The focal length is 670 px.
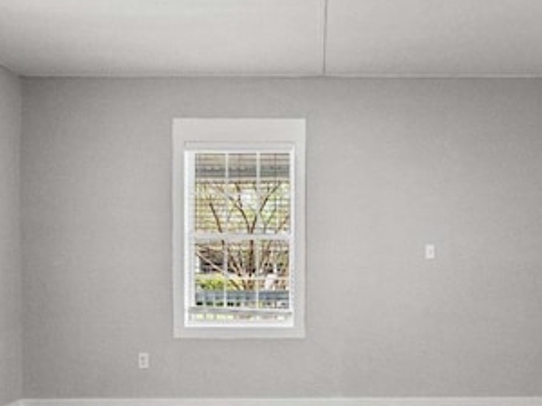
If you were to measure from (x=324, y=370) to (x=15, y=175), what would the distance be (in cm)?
285

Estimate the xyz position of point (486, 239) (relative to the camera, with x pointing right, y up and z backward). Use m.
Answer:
(1.72, -0.29, -5.23)

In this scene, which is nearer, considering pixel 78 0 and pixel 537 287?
pixel 78 0

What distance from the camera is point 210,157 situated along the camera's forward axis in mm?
5473

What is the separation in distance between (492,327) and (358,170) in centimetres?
164

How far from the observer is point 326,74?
17.5ft

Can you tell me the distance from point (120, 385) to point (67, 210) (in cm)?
145

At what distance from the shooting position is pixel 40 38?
4.61m

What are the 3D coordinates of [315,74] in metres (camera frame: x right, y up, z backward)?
(0.35, 0.99, -5.35)

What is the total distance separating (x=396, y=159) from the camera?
533 cm

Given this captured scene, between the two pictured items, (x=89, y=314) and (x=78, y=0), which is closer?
(x=78, y=0)

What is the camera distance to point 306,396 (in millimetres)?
5217

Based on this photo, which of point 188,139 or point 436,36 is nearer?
point 436,36

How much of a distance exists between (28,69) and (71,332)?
2.05m

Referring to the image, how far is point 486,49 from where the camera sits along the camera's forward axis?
4.68 metres

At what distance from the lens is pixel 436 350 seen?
17.0 feet

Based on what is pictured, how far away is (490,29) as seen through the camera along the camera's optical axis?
4287mm

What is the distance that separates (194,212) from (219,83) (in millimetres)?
1031

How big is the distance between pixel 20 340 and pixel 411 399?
3.11 m

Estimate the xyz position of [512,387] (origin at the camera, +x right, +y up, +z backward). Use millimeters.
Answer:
(1918, -1462, -5124)

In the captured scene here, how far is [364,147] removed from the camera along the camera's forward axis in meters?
5.35
